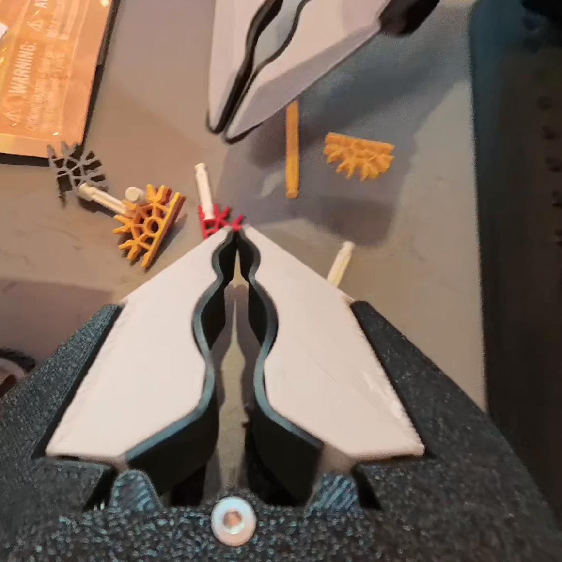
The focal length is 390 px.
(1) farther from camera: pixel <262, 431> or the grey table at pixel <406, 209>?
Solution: Probably the grey table at pixel <406, 209>.
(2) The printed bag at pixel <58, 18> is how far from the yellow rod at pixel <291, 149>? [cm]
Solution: Roughly 15.1 cm.
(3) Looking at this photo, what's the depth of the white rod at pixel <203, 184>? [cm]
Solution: Estimated at 19.4 cm.
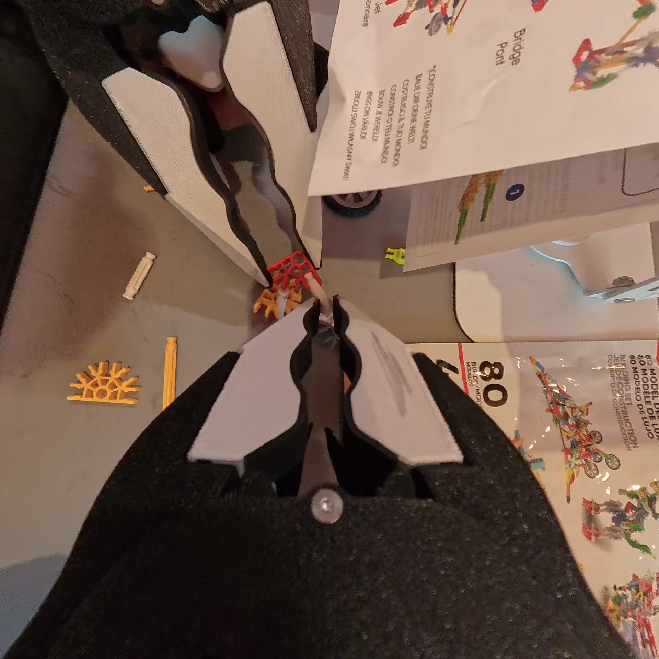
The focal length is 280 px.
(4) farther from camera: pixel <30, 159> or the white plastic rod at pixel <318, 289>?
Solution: Probably pixel <30, 159>.
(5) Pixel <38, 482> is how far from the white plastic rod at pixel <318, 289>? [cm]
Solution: Roughly 20.1 cm.
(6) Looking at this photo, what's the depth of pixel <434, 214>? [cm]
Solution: Estimated at 14.7 cm.
